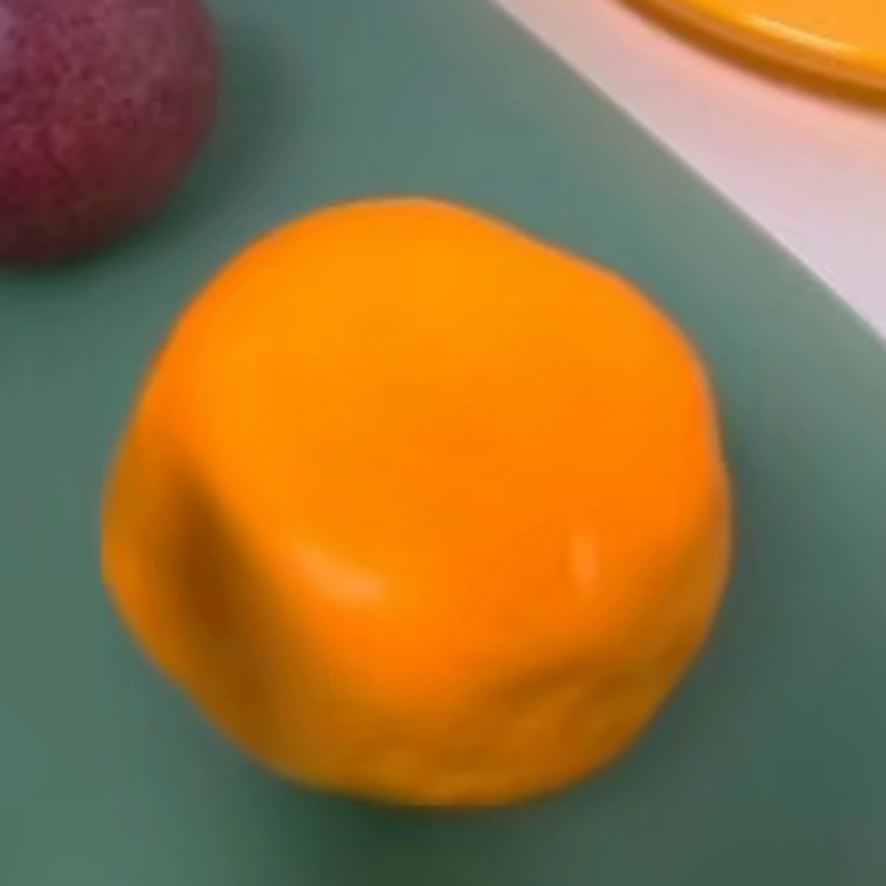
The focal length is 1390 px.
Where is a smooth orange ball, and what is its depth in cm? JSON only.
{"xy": [418, 499], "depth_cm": 13.9}
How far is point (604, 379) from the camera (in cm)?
14.8
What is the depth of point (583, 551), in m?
0.14
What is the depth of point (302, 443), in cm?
14.3
